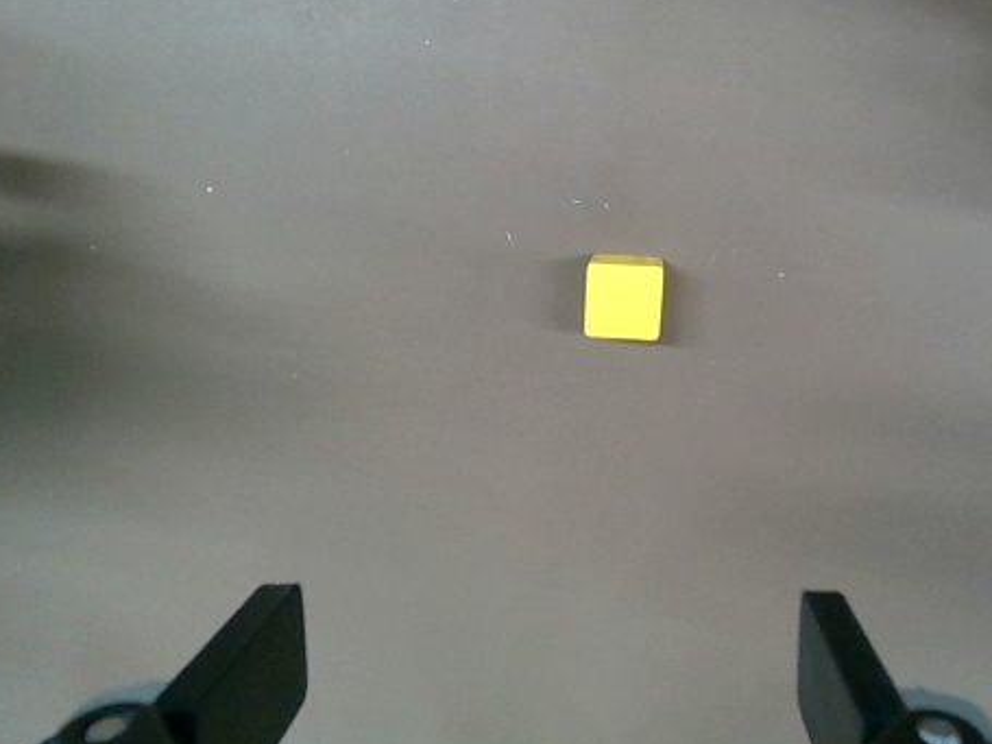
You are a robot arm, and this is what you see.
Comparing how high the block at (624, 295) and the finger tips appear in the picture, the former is higher.
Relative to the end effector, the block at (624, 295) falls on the right.
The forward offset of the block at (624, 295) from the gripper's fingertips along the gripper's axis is 39 centimeters.
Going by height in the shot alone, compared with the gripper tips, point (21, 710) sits lower.
